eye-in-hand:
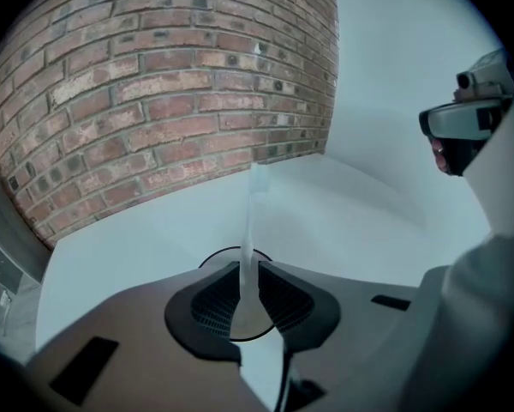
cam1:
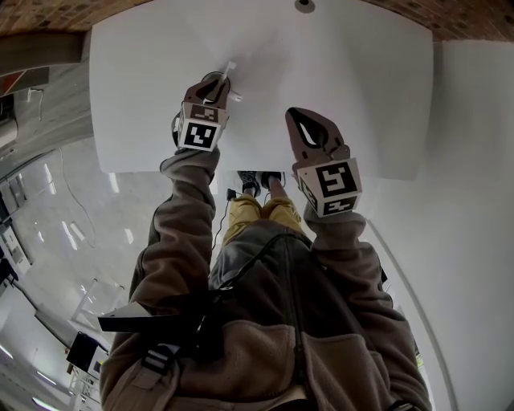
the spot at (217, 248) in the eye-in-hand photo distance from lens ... 23 centimetres
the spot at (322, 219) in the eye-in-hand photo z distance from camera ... 30 centimetres
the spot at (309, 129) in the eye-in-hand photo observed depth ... 54 centimetres
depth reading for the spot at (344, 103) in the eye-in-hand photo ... 51 centimetres
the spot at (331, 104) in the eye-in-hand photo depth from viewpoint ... 53 centimetres
